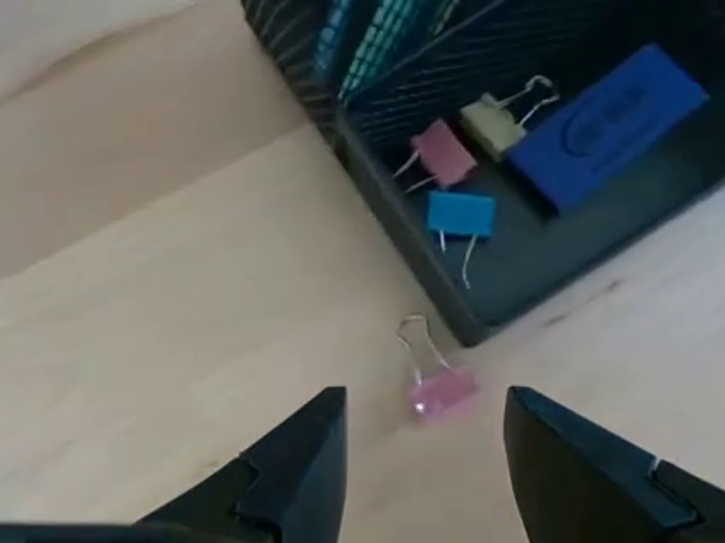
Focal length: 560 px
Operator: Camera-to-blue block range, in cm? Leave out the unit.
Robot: 13.8
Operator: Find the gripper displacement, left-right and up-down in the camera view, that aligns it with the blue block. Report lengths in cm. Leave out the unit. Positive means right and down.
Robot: 5.1, -5.4
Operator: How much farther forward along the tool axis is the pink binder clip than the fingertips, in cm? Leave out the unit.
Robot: 2.7
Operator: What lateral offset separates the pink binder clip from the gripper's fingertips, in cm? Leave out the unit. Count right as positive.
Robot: 1.0
